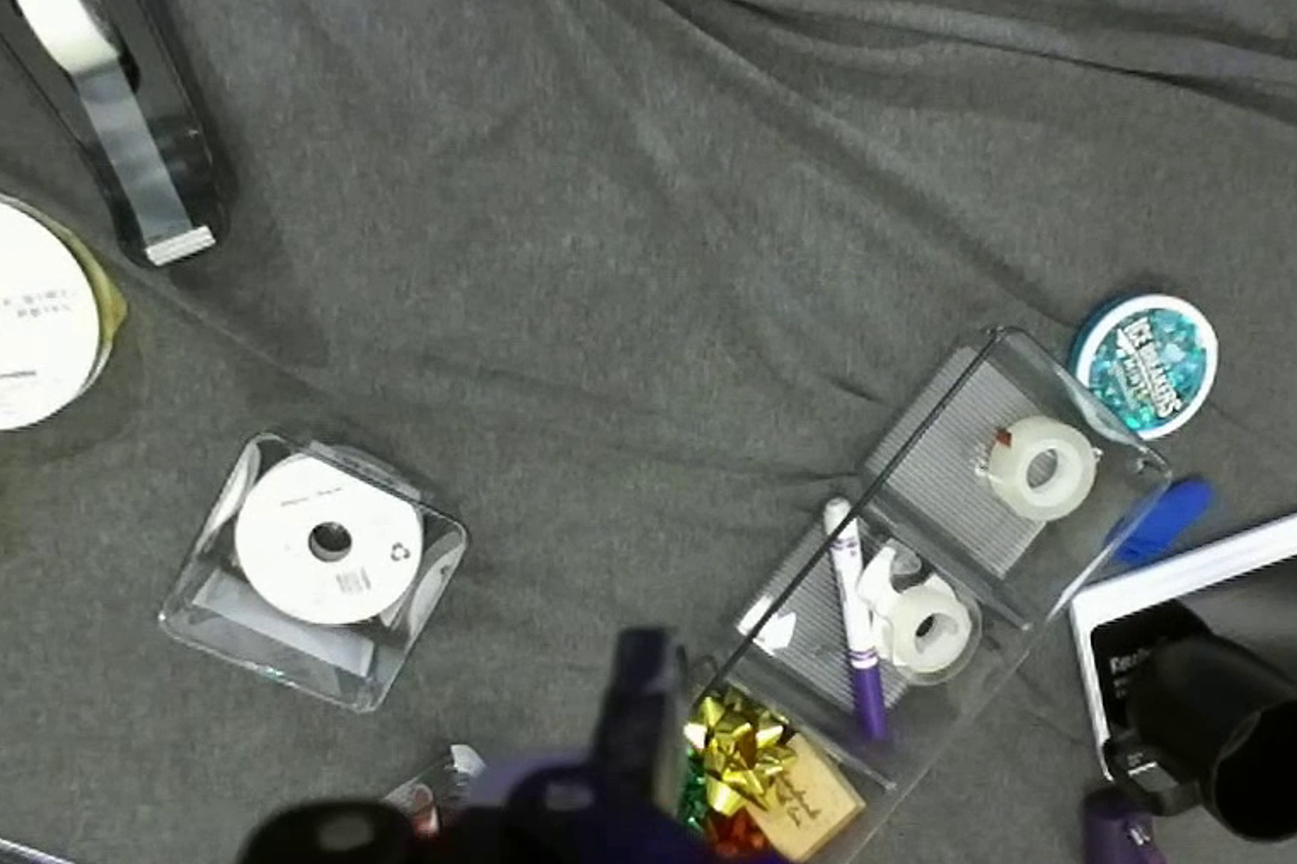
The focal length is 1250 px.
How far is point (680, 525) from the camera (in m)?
0.647
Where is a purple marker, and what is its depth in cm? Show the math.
Location: (846, 554)
Edge pixels: (836, 497), (875, 740)
Span in pixels = √((875 − 836)² + (740 − 497)²) = 246 px
Real span ≈ 13.6 cm
Depth = focal length × real span ÷ span in pixels = 1250 × 13.6 ÷ 246 = 69.1 cm
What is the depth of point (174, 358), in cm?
57.4
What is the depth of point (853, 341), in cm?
63.1
